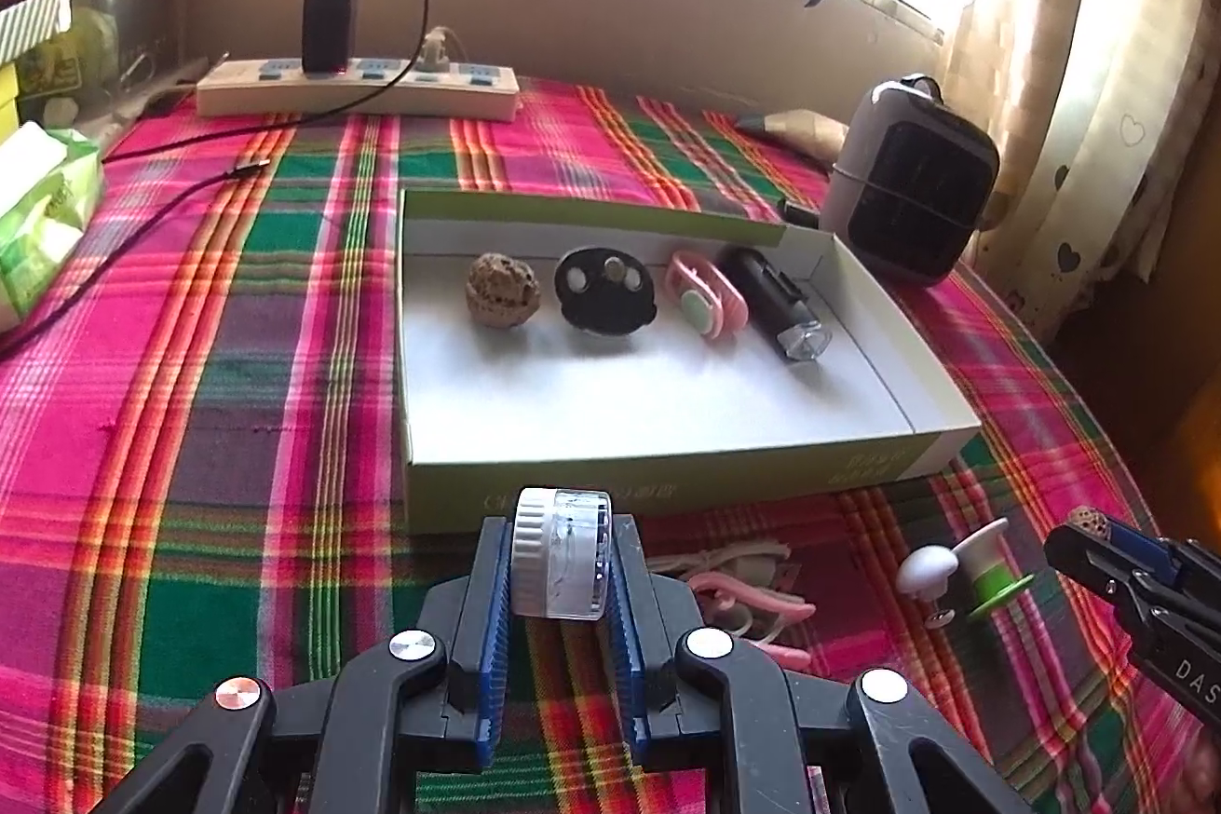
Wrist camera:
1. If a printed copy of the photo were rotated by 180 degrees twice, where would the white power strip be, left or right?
left
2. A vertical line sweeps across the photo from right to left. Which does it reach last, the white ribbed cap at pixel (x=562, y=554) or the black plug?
the black plug
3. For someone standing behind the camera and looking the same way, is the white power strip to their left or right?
left
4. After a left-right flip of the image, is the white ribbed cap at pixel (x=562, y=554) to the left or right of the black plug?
left
